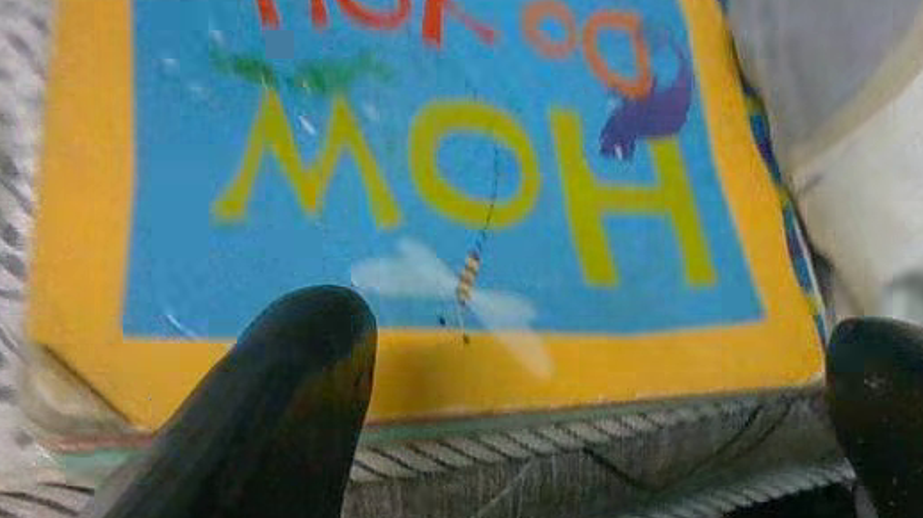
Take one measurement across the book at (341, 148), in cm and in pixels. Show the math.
Actual span ≈ 16.6 cm
Opposite edges: (43, 148), (759, 148)
Apparent span = 759 - 43 = 716 px
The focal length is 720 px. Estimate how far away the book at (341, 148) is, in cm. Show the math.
Distance from the camera = focal length * actual span / apparent span = 720 * 16.6 / 716 = 16.7 cm
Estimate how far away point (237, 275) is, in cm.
14.0
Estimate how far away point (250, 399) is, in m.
0.069
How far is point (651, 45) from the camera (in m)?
0.198
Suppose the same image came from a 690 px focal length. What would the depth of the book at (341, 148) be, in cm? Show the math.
Distance from the camera = focal length * actual span / apparent span = 690 * 16.6 / 716 = 16.0 cm
